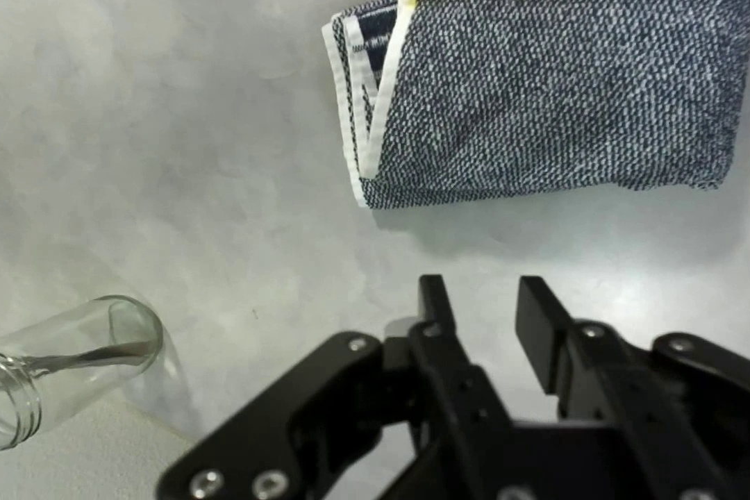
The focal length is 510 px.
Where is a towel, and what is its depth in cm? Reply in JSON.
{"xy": [511, 98], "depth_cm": 27.1}
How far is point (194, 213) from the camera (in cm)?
42.5
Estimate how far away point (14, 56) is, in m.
0.434
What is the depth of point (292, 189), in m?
0.393
